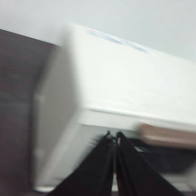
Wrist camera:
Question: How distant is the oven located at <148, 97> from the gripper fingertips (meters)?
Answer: roughly 0.217 m

